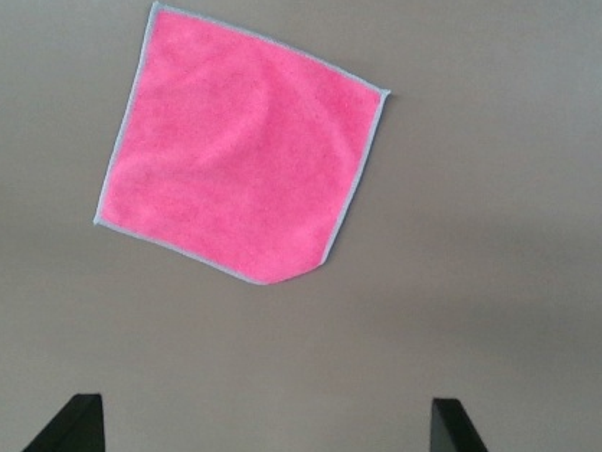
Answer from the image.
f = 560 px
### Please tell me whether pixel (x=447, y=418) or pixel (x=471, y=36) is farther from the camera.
Pixel (x=471, y=36).

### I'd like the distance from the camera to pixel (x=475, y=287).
Approx. 583 millimeters.

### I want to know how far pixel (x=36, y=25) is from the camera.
Approx. 529 millimeters.

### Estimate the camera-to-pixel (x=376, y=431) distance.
Approx. 634 millimeters.

